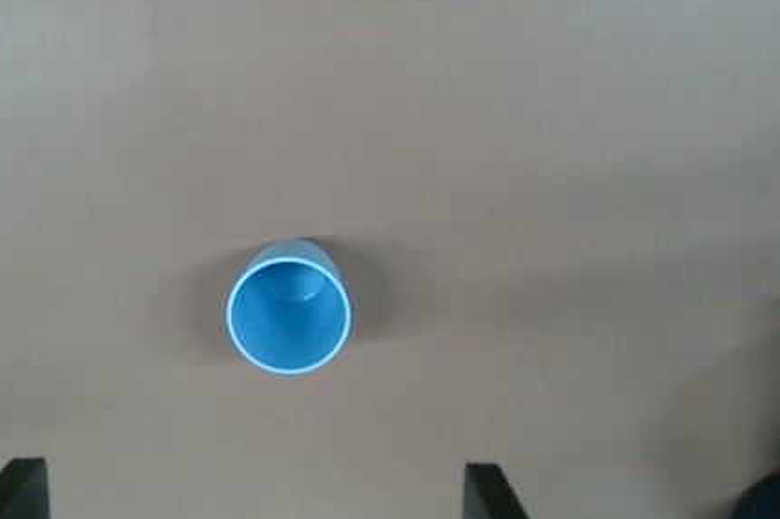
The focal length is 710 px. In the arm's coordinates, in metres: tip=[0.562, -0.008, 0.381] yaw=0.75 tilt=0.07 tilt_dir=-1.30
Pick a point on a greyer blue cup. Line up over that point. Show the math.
Greyer blue cup: pixel (290, 312)
Spot straight below the gripper: (306, 212)
Offset right in the picture ≈ -0.012 m
Offset up in the picture ≈ -0.070 m
Picture right, in the arm's axes = (cos(yaw), sin(yaw)) = (cos(0.75), sin(0.75)) = (0.732, 0.682)
Picture up, in the arm's axes = (-sin(yaw), cos(yaw)) = (-0.682, 0.732)
Move = offset right × picture right + offset up × picture up = -0.012 × (0.732, 0.682) + (-0.070) × (-0.682, 0.732) = (0.039, -0.059) m
New position = tip + move = (0.562, -0.008) + (0.039, -0.059) = (0.601, -0.067) m
Distance to move = √(0.039² + (-0.059)²) = 0.071 m
Lined up already (within 0.02 m)? 0.071 ≥ 0.02, so no
